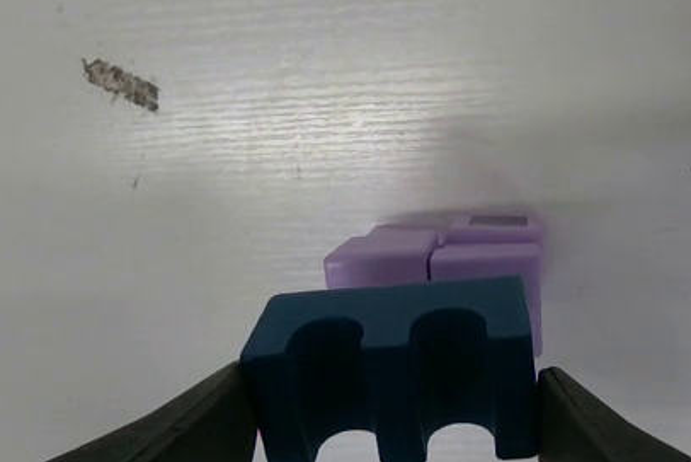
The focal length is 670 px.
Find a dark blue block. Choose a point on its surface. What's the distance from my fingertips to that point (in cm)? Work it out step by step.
Where the fingertips would meet: at (395, 381), depth ≈ 14.9 cm
Dark blue block: at (387, 367), depth ≈ 13.6 cm
Ahead = object depth − fingertip depth = 13.6 − 14.9 = -1.3 cm
Right of the fingertips ≈ -0.1 cm
Down from the fingertips ≈ -0.4 cm
Total distance = √(ahead² + right² + down²) = √((-1.3)² + (-0.1)² + (-0.4)²) = 1.4 cm
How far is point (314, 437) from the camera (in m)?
0.147
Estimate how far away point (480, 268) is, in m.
0.180
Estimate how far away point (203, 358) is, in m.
0.272
